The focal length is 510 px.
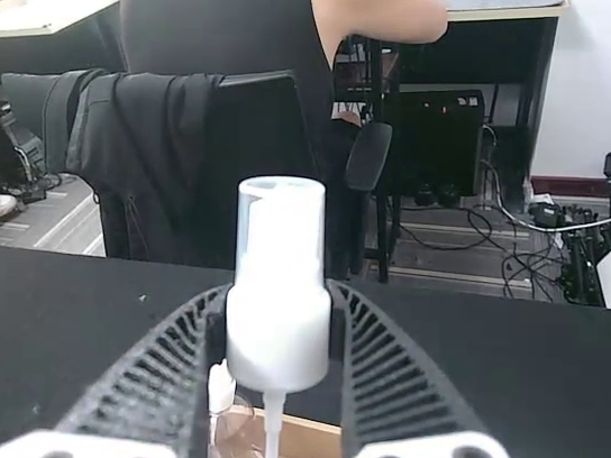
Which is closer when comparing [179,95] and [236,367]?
[236,367]

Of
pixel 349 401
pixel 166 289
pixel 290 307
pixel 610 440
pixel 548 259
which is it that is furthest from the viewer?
pixel 548 259

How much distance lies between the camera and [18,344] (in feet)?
1.80

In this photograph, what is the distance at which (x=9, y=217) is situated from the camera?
2.14 meters

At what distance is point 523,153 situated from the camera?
1.75m

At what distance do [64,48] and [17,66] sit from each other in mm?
256

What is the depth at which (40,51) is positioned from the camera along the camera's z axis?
2069 mm

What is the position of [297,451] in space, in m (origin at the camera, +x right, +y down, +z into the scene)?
(-0.006, 0.165, 0.387)

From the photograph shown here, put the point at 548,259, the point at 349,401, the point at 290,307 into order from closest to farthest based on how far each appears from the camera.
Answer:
the point at 349,401, the point at 290,307, the point at 548,259

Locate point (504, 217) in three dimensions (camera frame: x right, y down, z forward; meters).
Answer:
(0.622, -0.037, 1.594)

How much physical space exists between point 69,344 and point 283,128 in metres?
0.36

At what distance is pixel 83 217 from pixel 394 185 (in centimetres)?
124.1

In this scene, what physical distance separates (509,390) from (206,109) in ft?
1.56

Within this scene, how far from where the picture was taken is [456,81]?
66.78 inches

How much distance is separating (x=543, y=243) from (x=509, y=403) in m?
1.19

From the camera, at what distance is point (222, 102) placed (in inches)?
25.93

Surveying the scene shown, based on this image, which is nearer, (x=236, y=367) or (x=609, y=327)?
(x=236, y=367)

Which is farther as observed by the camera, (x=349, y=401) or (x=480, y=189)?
(x=480, y=189)

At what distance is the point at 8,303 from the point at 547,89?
1534 millimetres

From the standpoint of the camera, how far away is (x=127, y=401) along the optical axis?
9.1 centimetres

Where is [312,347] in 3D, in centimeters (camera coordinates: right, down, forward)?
(0.2, 2.8, 12.3)

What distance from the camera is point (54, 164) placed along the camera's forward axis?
2.376 ft

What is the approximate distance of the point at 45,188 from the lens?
2.28 meters
